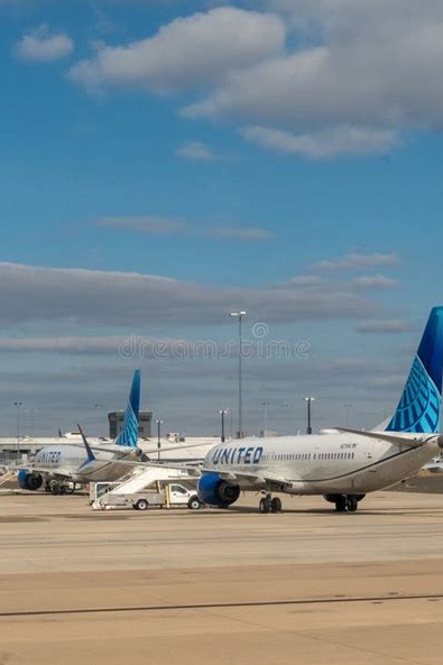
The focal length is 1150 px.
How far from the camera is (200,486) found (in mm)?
63221

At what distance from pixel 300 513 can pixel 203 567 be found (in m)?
31.7

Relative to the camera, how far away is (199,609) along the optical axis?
18.2 m

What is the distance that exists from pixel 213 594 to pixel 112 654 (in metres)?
6.56

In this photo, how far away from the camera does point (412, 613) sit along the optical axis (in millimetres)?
17447

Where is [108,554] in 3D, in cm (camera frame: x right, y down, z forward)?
(-297, 583, 3011)

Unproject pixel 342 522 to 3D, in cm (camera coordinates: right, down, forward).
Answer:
(487, 763, 4615)

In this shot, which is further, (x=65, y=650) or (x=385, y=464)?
(x=385, y=464)

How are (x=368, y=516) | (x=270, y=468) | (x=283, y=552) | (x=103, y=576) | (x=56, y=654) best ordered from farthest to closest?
(x=270, y=468), (x=368, y=516), (x=283, y=552), (x=103, y=576), (x=56, y=654)

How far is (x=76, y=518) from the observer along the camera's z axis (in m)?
53.3

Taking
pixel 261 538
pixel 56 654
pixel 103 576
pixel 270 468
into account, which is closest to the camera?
pixel 56 654

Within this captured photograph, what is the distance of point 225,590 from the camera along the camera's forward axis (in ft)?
68.9

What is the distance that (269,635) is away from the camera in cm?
1530

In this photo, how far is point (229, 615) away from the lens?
1746cm

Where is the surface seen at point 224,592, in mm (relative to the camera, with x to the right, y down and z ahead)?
(61, 4682, 20624)

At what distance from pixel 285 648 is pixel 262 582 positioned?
8.18m

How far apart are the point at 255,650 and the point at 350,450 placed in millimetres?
40427

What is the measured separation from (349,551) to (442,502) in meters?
40.4

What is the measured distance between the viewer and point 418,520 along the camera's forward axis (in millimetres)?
45625

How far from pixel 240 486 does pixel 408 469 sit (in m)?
13.4

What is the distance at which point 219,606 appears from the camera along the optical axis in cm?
1867

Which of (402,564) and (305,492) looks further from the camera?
(305,492)

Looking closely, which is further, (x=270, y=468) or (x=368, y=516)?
(x=270, y=468)
